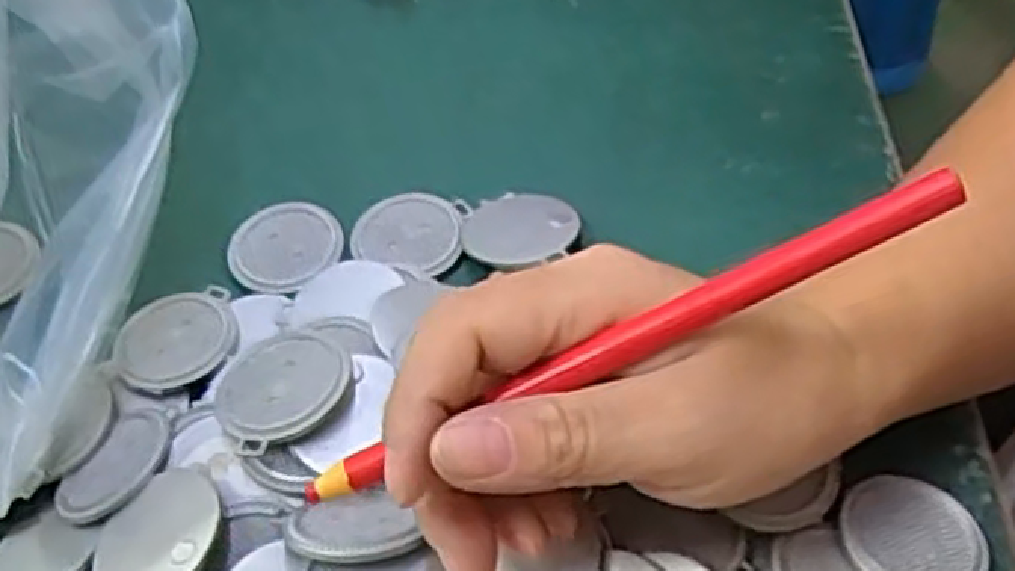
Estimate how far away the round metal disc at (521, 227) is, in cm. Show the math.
Opposite edges: (460, 229), (581, 229)
Real size across the view ≈ 4.3 cm
Size in pixels = 581 − 460 = 121 px
Focal length ≈ 1070 px
Distance from the camera = focal length × real size / size in pixels = 1070 × 4.3 / 121 = 38.0 cm
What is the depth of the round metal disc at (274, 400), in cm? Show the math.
Opposite edges: (223, 431), (345, 350)
Real size across the view ≈ 4.3 cm
Size in pixels = √((345 − 223)² + (431 − 350)²) = 146 px
Distance from the camera = focal length × real size / size in pixels = 1070 × 4.3 / 146 = 31.5 cm
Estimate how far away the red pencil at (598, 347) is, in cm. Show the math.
Opposite edges: (307, 501), (960, 181)
Real size across the view ≈ 16.4 cm
Size in pixels = √((960 − 307)² + (501 − 181)²) = 727 px
Distance from the camera = focal length × real size / size in pixels = 1070 × 16.4 / 727 = 24.1 cm
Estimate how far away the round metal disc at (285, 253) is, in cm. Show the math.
Opposite edges: (227, 247), (344, 247)
Real size across the view ≈ 4.2 cm
Size in pixels = 344 − 227 = 117 px
Distance from the camera = focal length × real size / size in pixels = 1070 × 4.2 / 117 = 38.4 cm
